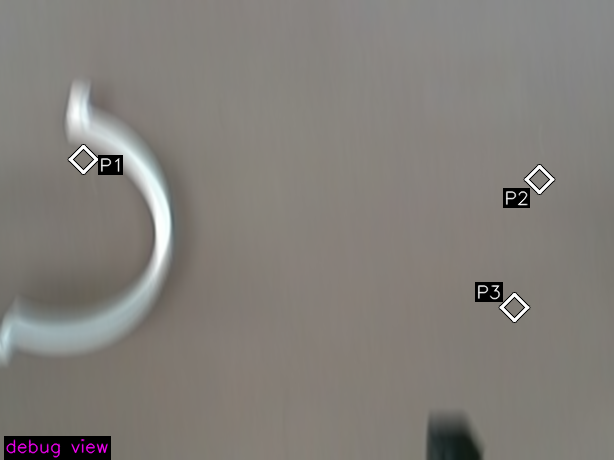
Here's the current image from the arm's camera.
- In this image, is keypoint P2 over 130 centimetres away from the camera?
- no
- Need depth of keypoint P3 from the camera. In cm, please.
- 58.1 centimetres
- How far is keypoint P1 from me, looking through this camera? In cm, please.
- 54.1 centimetres
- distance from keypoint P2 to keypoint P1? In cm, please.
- 31.4 centimetres
